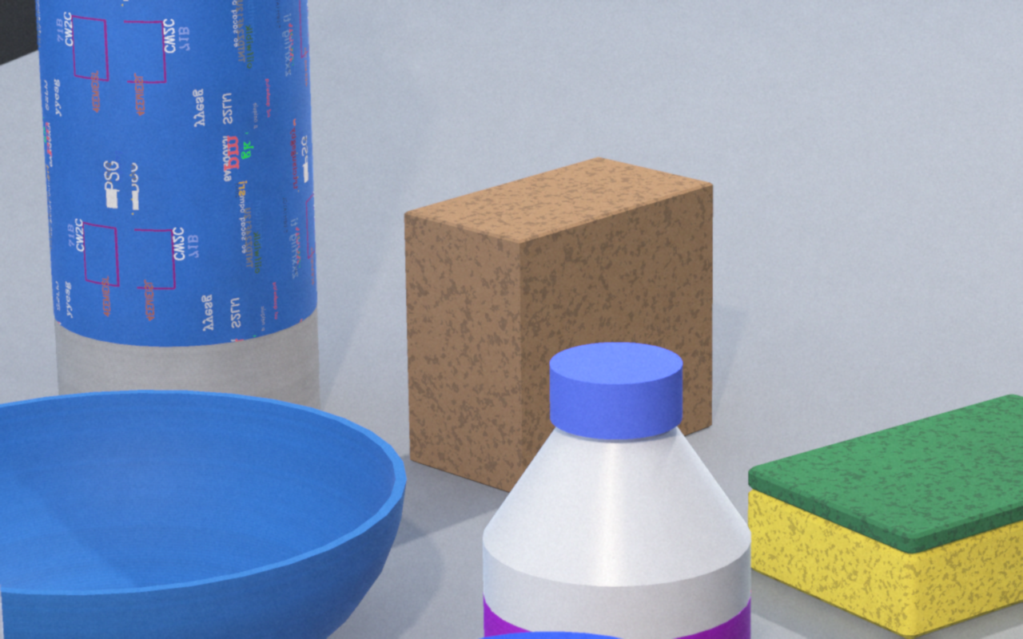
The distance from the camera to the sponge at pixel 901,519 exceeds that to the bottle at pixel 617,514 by twenty-one centimetres.
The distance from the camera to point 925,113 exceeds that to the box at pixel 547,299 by forty-eight centimetres.
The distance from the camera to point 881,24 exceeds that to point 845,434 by fifty-nine centimetres.
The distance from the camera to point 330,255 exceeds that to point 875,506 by thirty-six centimetres.
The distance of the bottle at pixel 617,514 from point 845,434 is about thirty-eight centimetres.
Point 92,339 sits one hundred ten centimetres from the camera.
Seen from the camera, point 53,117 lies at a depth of one hundred nine centimetres.
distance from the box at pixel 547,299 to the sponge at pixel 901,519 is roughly fifteen centimetres
